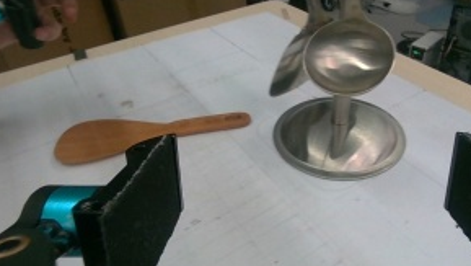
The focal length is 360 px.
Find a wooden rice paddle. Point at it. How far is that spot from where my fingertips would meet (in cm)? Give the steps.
Where the fingertips would meet: pixel (305, 160), depth ≈ 11.2 cm
Wooden rice paddle: pixel (95, 139), depth ≈ 40.3 cm
Ahead = object depth − fingertip depth = 40.3 − 11.2 = 29.1 cm
Right of the fingertips ≈ -21.6 cm
Down from the fingertips ≈ -0.7 cm
Total distance = √(ahead² + right² + down²) = √(29.1² + (-21.6)² + (-0.7)²) = 36.2 cm
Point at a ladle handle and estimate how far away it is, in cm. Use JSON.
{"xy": [352, 7], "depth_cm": 30.5}
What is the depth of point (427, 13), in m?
2.30
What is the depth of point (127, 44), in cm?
66.4
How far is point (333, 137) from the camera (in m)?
0.38
